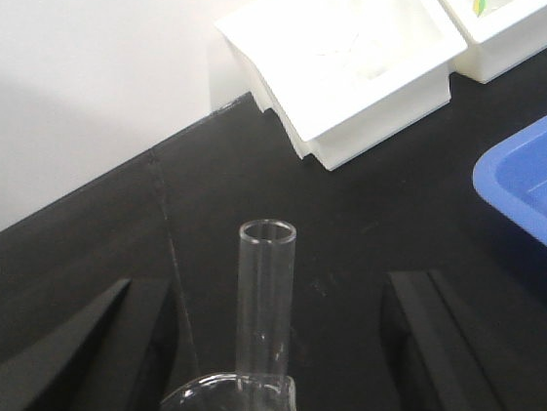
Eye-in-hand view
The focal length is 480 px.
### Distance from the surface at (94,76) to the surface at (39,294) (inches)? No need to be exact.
10 inches.

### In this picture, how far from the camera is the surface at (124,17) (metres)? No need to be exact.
0.57 metres.

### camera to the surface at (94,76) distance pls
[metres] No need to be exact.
0.59 metres.

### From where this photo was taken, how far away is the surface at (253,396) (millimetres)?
180 millimetres.

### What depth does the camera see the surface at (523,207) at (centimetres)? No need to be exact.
27 centimetres.

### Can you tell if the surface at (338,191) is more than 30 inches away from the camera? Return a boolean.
False

